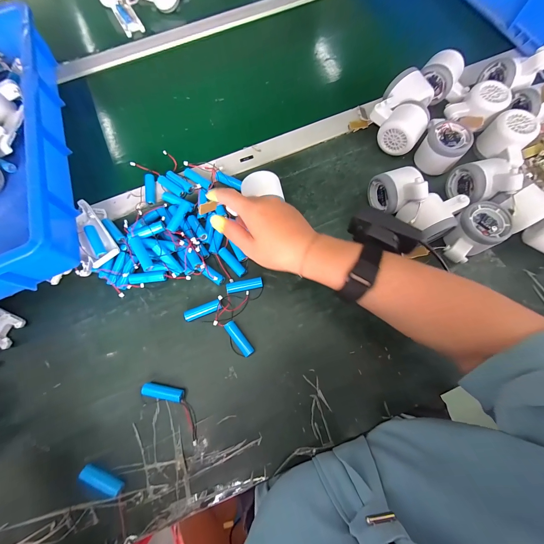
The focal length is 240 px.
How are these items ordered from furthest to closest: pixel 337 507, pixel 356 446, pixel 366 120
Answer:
pixel 366 120
pixel 356 446
pixel 337 507

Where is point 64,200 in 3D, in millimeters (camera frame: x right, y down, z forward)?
(-277, -96, 325)

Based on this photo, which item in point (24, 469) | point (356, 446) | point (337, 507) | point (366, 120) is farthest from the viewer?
point (366, 120)

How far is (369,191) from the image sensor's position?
1.211 ft

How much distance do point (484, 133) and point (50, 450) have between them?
2.483 feet

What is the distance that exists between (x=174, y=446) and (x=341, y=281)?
0.916ft

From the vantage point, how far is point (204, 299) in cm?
34.6

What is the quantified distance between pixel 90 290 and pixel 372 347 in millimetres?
403

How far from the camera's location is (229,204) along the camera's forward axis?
280mm

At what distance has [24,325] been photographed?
33.8cm

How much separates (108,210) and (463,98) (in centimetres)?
59.5

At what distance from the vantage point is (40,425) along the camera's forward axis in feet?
1.027

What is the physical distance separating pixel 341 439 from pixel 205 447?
163mm

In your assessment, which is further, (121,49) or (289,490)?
(121,49)

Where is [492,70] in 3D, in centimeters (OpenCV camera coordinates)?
(35.6, -32.5, 39.3)

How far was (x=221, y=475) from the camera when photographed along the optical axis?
11.23 inches

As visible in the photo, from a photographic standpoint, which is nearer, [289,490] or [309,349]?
[289,490]

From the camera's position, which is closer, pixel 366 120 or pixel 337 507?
pixel 337 507

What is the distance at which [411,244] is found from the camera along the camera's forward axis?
250mm

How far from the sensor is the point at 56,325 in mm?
339

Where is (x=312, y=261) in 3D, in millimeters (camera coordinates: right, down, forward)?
(40, -11, 242)

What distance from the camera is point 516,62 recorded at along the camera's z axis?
14.42 inches

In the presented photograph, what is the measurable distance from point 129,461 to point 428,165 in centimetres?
57.4
